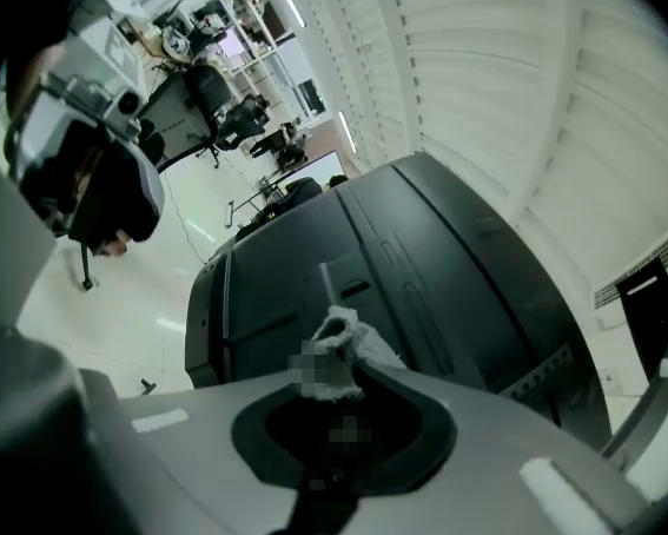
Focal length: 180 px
Question: What's the range from the camera to pixel column 404, row 322? Report lengths in cm. Round it.
Answer: About 13 centimeters.

Question: Pixel column 477, row 250 is how far from the camera? Report lengths in cm. Round it.
Answer: About 22 centimeters.

Question: Depth of pixel column 452, row 166 from the viewer? Report lengths in cm. Round it.
Answer: About 176 centimeters.

Question: Give me the range from the camera to pixel column 202, row 204. Report lengths in cm. Round it.
Answer: About 195 centimeters.

Question: Which has more distance from the camera: pixel column 270, row 304 or pixel column 396, row 319?
Answer: Pixel column 270, row 304.

Question: For this image, determine the depth of pixel column 230, row 314. Report lengths in cm. Round it.
Answer: About 34 centimeters.

